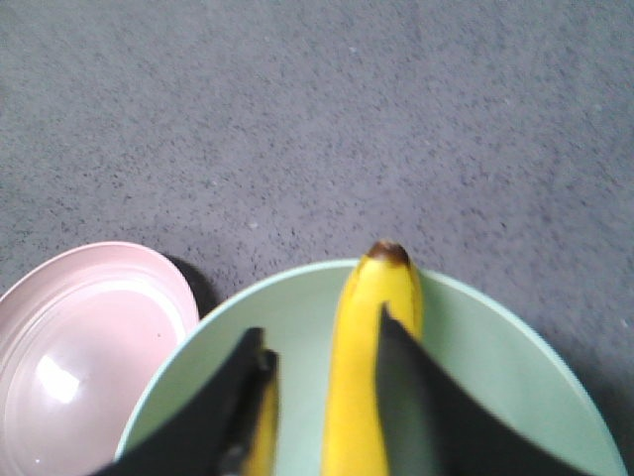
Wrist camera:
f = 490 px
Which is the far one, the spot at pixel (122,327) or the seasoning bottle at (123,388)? I can't spot any seasoning bottle.
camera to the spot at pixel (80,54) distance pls 22.3 in from the camera.
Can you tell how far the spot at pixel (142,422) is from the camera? 8.7 in.
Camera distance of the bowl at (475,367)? It's 9.2 in away.
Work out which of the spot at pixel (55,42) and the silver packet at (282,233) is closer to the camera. I can't answer that: there isn't a silver packet in the photo.
